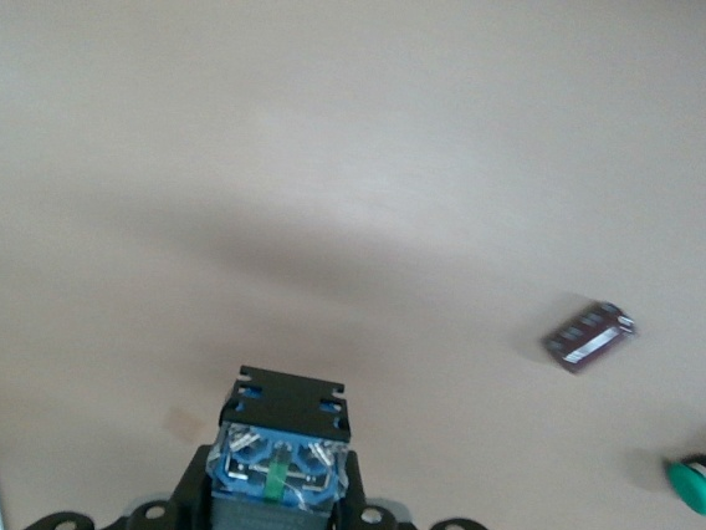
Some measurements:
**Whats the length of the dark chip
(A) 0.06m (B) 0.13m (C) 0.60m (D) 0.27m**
(A) 0.06m

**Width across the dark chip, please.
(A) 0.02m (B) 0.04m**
(B) 0.04m

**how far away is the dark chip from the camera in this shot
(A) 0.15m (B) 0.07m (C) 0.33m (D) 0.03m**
(C) 0.33m

